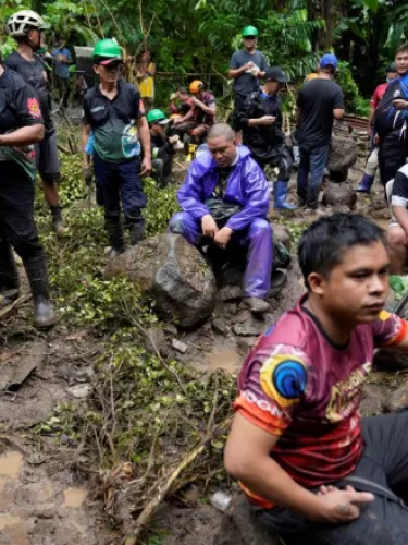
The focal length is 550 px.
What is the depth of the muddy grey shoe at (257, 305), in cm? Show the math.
Opposite edges: (242, 303), (270, 307)
Actual size across the view ≈ 23.7 cm
Size in the image = √((270 - 242)² + (307 - 303)²) = 28 px
Distance from the camera = focal length · actual size / size in the image = 550 · 23.7 / 28 = 465.5 cm
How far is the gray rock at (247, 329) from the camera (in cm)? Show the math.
Opposite edges: (232, 328), (265, 327)
Actual size across the view ≈ 27.7 cm
Size in the image = √((265 - 232)² + (328 - 327)²) = 33 px
Distance from the camera = focal length · actual size / size in the image = 550 · 27.7 / 33 = 461.7 cm
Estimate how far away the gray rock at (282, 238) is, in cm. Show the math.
Opposite edges: (279, 224), (287, 249)
Actual size across the view ≈ 27.5 cm
Size in the image = √((287 - 279)² + (249 - 224)²) = 26 px
Distance from the camera = focal length · actual size / size in the image = 550 · 27.5 / 26 = 581.7 cm
